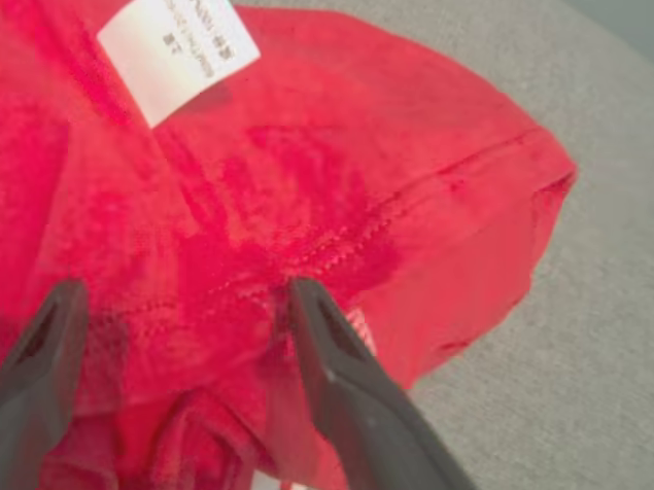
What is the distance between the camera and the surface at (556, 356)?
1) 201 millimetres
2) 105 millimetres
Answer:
1) 201 millimetres
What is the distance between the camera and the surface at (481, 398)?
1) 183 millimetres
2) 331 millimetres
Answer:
1) 183 millimetres
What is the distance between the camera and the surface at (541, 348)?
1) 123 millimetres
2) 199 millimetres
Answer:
2) 199 millimetres
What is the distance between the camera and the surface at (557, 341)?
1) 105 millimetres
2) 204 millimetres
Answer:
2) 204 millimetres
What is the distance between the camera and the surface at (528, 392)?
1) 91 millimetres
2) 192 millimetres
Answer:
2) 192 millimetres
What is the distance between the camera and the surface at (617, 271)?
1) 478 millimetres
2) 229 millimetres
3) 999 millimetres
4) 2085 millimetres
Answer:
2) 229 millimetres
